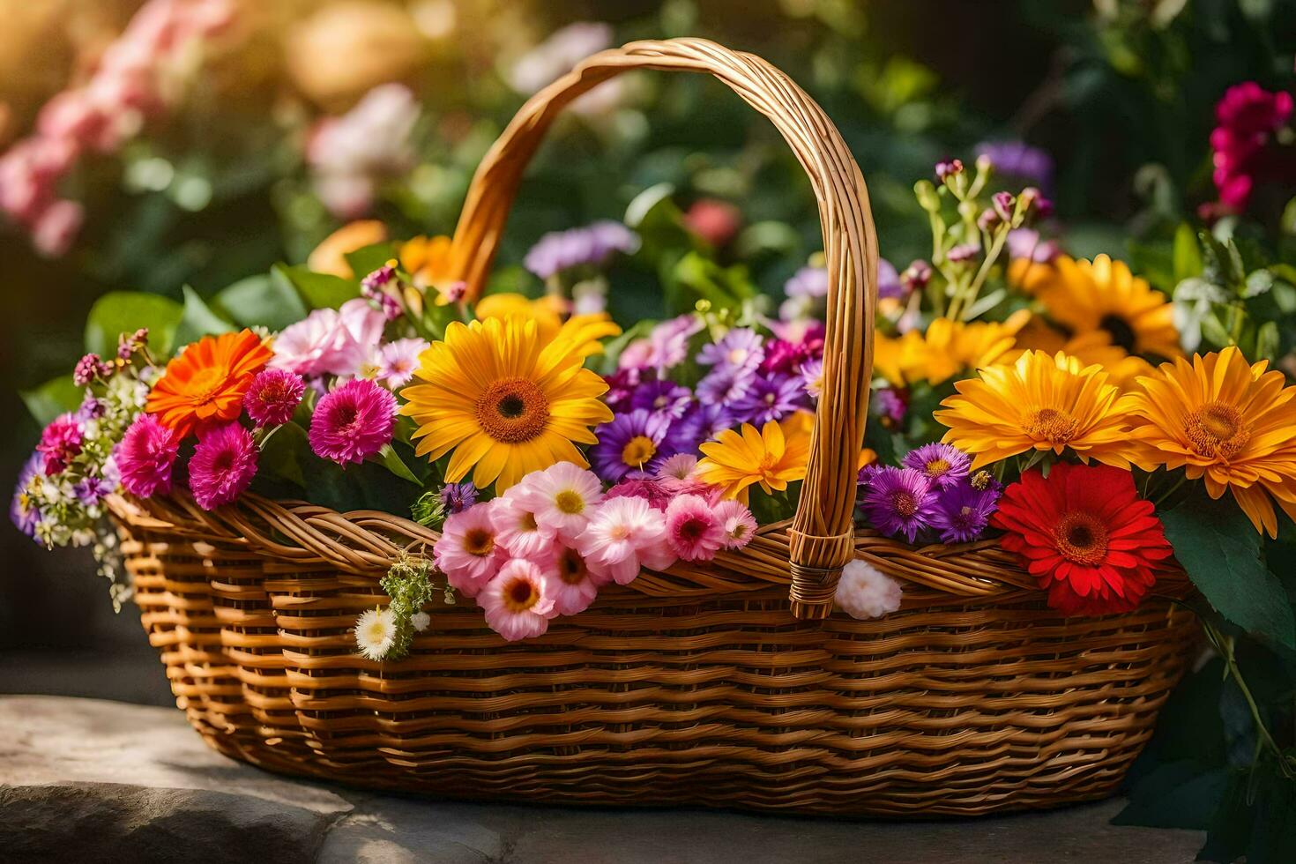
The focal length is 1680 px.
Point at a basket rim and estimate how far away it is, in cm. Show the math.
Position in the image: (719, 576)
Edges: (113, 513), (1186, 591)
Apparent size = sqrt((1186 - 113)^2 + (591 - 513)^2) = 1076 px
True size: about 44.6 cm
Distance = focal length * true size / apparent size = 1680 * 44.6 / 1076 = 69.6 cm
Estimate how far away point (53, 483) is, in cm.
78.6
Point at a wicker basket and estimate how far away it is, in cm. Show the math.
Position in the image: (680, 629)
Edges: (135, 583), (1193, 629)
Apparent size = sqrt((1193 - 135)^2 + (629 - 583)^2) = 1059 px
True size: about 45.5 cm
Distance = focal length * true size / apparent size = 1680 * 45.5 / 1059 = 72.2 cm
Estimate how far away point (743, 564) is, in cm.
67.9
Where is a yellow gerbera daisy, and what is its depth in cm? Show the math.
Position in the image: (504, 402)
Edges: (400, 394), (611, 412)
Apparent size = sqrt((611 - 400)^2 + (412 - 394)^2) = 212 px
True size: about 9.0 cm
Distance = focal length * true size / apparent size = 1680 * 9.0 / 212 = 71.3 cm
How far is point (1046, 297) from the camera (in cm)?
90.0
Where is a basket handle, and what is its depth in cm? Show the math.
Position in the image: (840, 253)
Edges: (599, 55), (852, 556)
Apparent size = sqrt((852 - 599)^2 + (556 - 55)^2) = 561 px
True size: about 23.0 cm
Distance = focal length * true size / apparent size = 1680 * 23.0 / 561 = 68.9 cm
